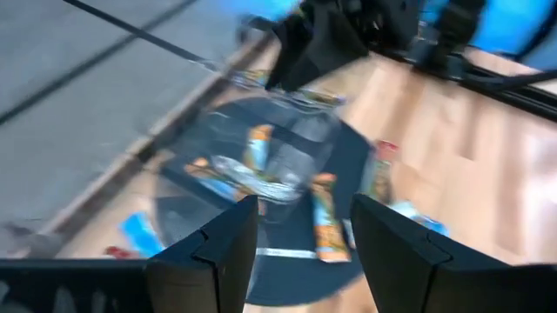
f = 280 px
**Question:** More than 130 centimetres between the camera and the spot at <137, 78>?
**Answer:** Yes.

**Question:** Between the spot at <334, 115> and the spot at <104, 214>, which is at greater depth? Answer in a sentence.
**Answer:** Of the spot at <334, 115> and the spot at <104, 214>, the more remote from the camera is the spot at <334, 115>.

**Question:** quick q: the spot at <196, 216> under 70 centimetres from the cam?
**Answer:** Yes.

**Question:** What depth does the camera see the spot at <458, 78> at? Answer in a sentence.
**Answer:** From the lens, the spot at <458, 78> is about 64.5 centimetres away.

